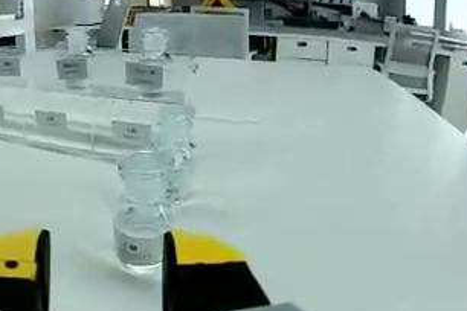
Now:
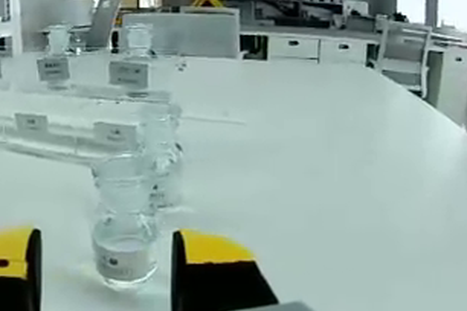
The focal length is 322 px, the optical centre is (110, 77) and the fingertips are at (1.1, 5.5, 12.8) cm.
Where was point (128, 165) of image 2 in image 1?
[150, 160]
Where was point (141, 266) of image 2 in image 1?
[158, 252]
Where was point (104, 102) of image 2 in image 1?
[119, 102]
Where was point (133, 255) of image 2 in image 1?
[151, 241]
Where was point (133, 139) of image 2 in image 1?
[148, 138]
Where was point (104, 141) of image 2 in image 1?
[121, 138]
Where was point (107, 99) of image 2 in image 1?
[122, 99]
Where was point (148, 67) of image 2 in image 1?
[163, 69]
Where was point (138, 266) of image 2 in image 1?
[154, 252]
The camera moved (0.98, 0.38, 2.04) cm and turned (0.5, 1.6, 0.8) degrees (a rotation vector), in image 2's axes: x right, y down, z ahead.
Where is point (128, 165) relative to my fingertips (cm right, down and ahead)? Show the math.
In image 1: (150, 160)
Lens distortion: small
With the camera's turn undone = (150, 160) rotated by (-0.5, -1.6, -0.8) degrees = (142, 162)
Parallax in x = 142 − 128 = 14 px
Pixels from centre = 142 − 110 = 32 px
Depth = (focal length × move right − pixels from centre × move ahead) / parallax = (322 × 0.98 − 32 × 2.04) / 14 = (315.56 − 65.28) / 14 = 250.28 / 14 = 17.9 cm
Right of the camera = (x − centre x) × depth / focal length = (128 − 110) × 17.9 / 322 = 1.0 cm
Down from the camera = (y − centre y) × depth / focal length = (165 − 77) × 17.9 / 322 = 4.9 cm
From the fingertips = (right, down, depth) − fingertips = (1.0, 4.9, 17.9) − (1.1, 5.5, 12.8) = (-0.1, -0.6, 5.1) cm
Would the fingertips close on that exact spot? no
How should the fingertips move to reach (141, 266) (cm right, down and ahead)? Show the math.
In image 1: (158, 252)
Lens distortion: too large to triangulate
Depth by eye ≈ 17.5 cm
Right of the camera ≈ 1.9 cm
Down from the camera ≈ 11.8 cm
From the fingertips = (right, down, depth) − fingertips = (1.9, 11.8, 17.5) − (1.1, 5.5, 12.8) = (0.8, 6.3, 4.7) cm
Would the fingertips close on that exact spot? no
